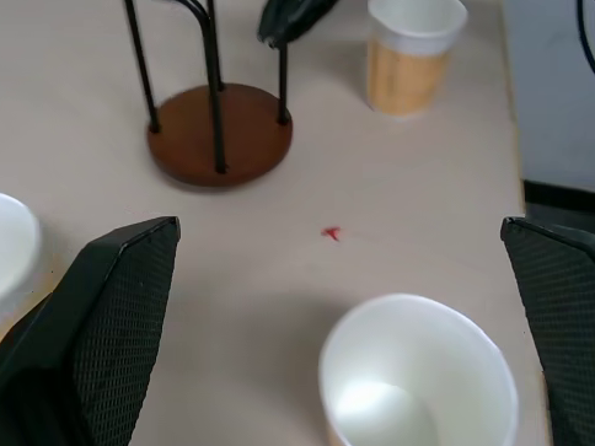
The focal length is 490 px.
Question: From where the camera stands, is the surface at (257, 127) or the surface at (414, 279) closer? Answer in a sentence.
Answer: From the camera's viewpoint, the closer of the surface at (257, 127) and the surface at (414, 279) is the surface at (414, 279).

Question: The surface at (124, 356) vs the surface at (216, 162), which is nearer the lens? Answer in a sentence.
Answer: Between the surface at (124, 356) and the surface at (216, 162), the one that comes first in depth is the surface at (124, 356).

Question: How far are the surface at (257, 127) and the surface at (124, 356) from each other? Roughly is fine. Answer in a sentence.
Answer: The surface at (257, 127) and the surface at (124, 356) sit about 31 cm from each other.

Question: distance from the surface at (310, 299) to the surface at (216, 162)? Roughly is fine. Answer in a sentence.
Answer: The surface at (310, 299) and the surface at (216, 162) are 11 cm apart.

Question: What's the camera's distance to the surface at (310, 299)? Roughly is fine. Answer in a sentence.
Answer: The surface at (310, 299) is at a depth of 30 cm.

